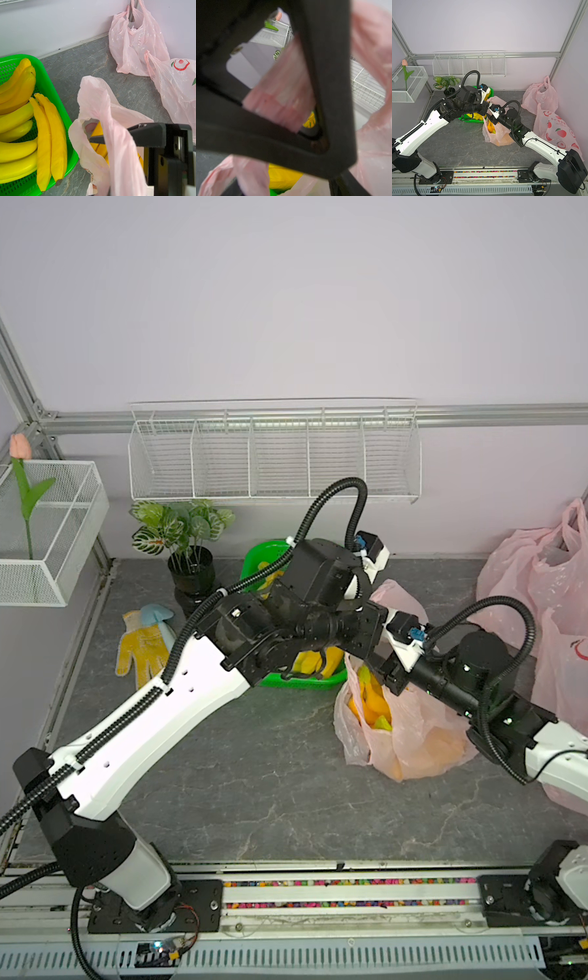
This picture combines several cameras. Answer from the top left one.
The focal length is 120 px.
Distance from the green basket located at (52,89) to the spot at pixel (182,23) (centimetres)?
roughly 58.9 cm
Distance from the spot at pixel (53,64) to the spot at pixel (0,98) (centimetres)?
roughly 21.1 cm
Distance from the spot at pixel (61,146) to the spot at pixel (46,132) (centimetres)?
roughly 5.7 cm
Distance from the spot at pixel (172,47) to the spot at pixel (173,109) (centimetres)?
roughly 32.4 cm
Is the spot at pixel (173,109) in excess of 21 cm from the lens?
yes
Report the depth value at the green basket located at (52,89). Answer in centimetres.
roughly 39.3 cm
